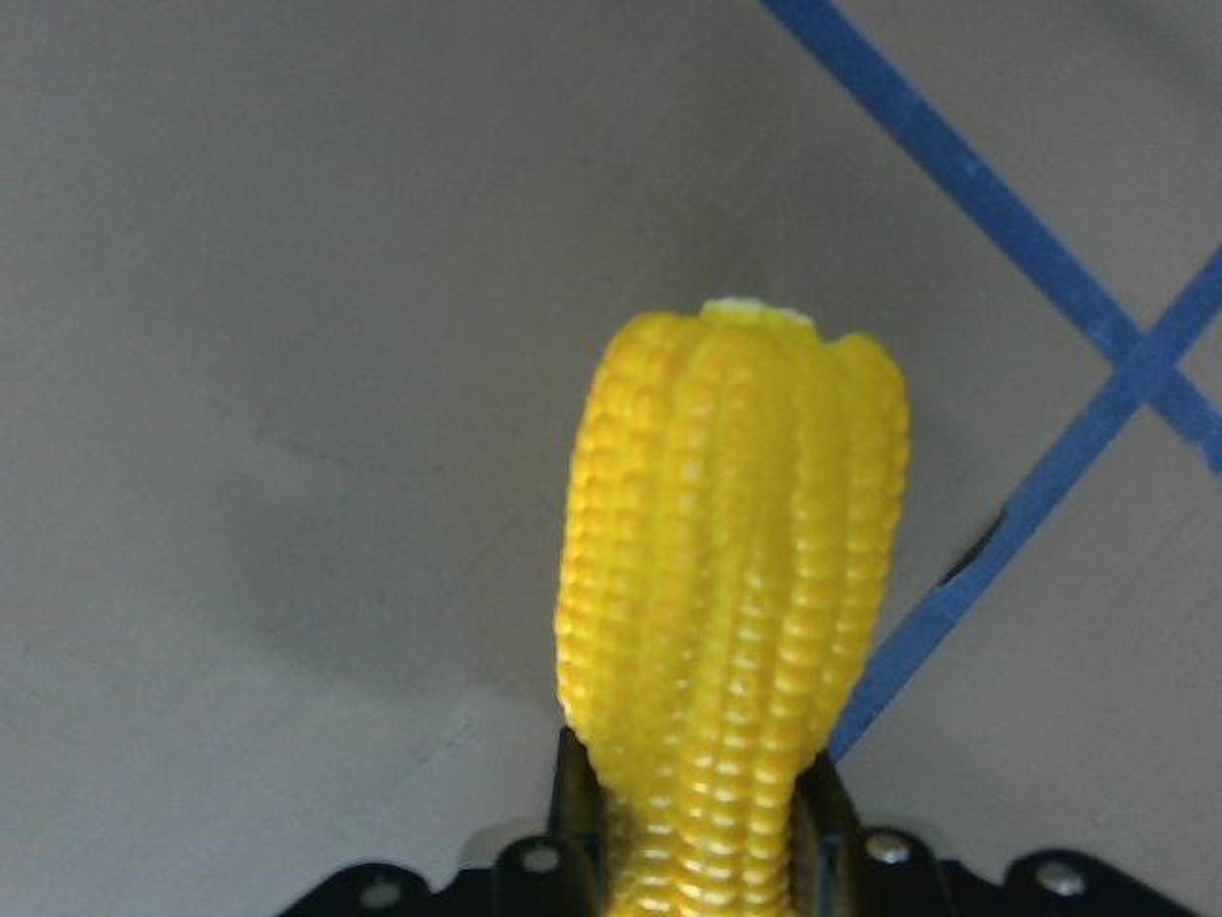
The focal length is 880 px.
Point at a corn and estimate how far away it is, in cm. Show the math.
Pixel: (739, 457)
Opposite edges: (561, 590), (869, 634)
Apparent size = sqrt((869 - 561)**2 + (634 - 590)**2) = 311 px
Real size ~ 4.7 cm
Depth = focal length * real size / apparent size = 880 * 4.7 / 311 = 13.3 cm
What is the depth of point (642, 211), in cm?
16.5
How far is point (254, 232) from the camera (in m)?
0.155
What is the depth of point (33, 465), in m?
0.155
